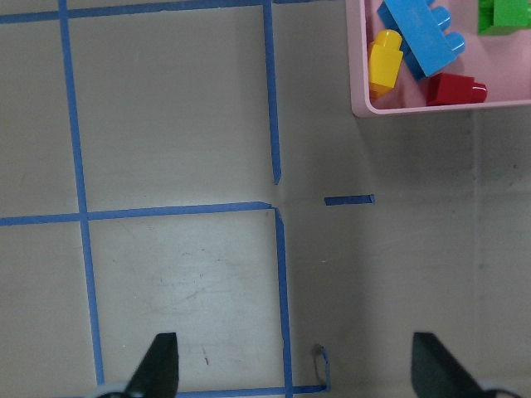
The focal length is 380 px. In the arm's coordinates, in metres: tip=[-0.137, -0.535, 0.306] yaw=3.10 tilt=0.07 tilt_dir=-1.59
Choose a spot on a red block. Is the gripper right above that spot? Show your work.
Red block: pixel (449, 89)
Spot straight below the gripper: (280, 235)
Error right in the image ≈ 0.187 m
Error up in the image ≈ 0.164 m
Image right, in the arm's axes = (cos(yaw), sin(yaw)) = (cos(3.10), sin(3.10)) = (-0.999, 0.042)
Image up, in the arm's axes = (-sin(yaw), cos(yaw)) = (-0.042, -0.999)
Move = error right * image right + error up * image up = 0.187 * (-0.999, 0.042) + 0.164 * (-0.042, -0.999) = (-0.194, -0.156) m
Goal = tip + move = (-0.137, -0.535) + (-0.194, -0.156) = (-0.331, -0.691) m
Distance to move = sqrt((-0.194)^2 + (-0.156)^2) = 0.249 m
Lined up (within 0.02 m)? 0.249 >= 0.02, so no
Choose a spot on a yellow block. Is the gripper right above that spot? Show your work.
Yellow block: pixel (386, 54)
Spot straight below the gripper: (280, 235)
Error right in the image ≈ 0.117 m
Error up in the image ≈ 0.202 m
Image right, in the arm's axes = (cos(yaw), sin(yaw)) = (cos(3.10), sin(3.10)) = (-0.999, 0.042)
Image up, in the arm's axes = (-sin(yaw), cos(yaw)) = (-0.042, -0.999)
Move = error right * image right + error up * image up = 0.117 * (-0.999, 0.042) + 0.202 * (-0.042, -0.999) = (-0.125, -0.197) m
Goal = tip + move = (-0.137, -0.535) + (-0.125, -0.197) = (-0.262, -0.732) m
Distance to move = sqrt((-0.125)^2 + (-0.197)^2) = 0.233 m
Lined up (within 0.02 m)? 0.233 >= 0.02, so no
